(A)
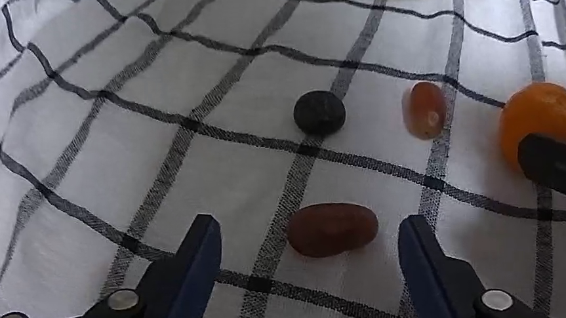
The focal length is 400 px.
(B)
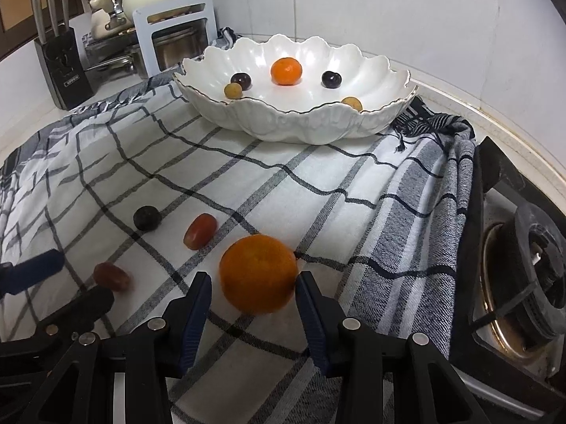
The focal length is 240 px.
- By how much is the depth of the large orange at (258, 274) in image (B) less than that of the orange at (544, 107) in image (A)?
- 3.2 cm.
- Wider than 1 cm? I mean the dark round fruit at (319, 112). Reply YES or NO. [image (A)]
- YES.
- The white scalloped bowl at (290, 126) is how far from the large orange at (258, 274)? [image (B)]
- 11.8 cm.
